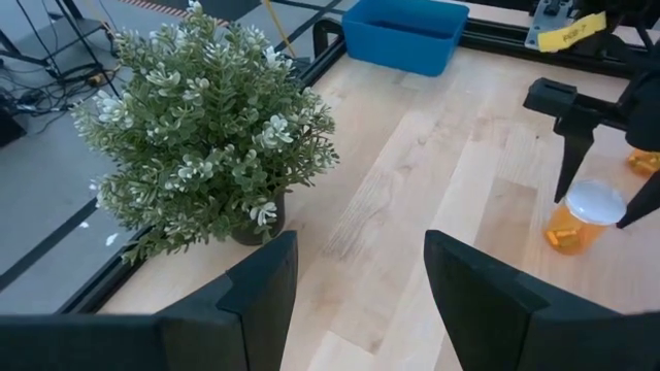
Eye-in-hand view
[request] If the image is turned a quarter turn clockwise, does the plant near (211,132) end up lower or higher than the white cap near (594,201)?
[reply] higher
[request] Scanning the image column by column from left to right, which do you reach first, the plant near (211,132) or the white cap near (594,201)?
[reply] the plant
